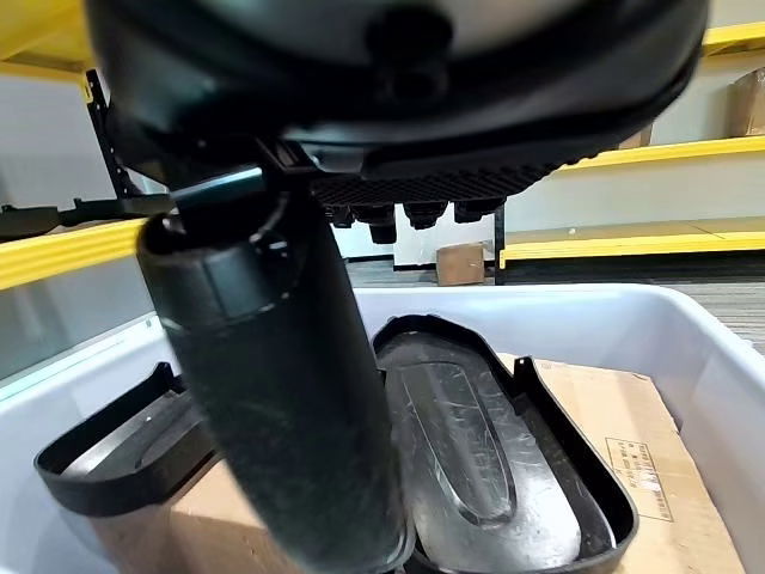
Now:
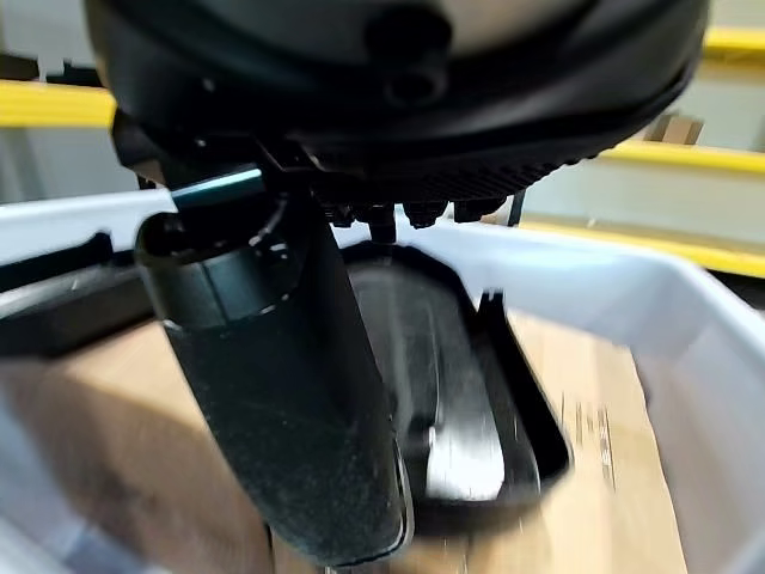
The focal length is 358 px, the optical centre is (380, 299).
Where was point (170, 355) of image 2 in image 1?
hidden
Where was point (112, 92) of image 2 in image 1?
on the gripper
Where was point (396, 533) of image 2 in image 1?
on the gripper
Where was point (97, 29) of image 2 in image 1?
on the gripper
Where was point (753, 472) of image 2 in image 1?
out of view
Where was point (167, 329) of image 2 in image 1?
on the gripper
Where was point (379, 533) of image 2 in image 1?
on the gripper
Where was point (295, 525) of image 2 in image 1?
on the gripper
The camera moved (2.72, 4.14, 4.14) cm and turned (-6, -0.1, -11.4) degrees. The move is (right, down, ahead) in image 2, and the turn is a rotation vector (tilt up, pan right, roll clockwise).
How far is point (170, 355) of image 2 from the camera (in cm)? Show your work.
Same point in image 1: hidden, so can't triangulate
Depth by eye ≈ 20.4 cm
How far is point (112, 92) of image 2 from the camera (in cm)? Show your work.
Same point in image 1: it moves with the camera, so can't triangulate
Depth by eye ≈ 5.4 cm
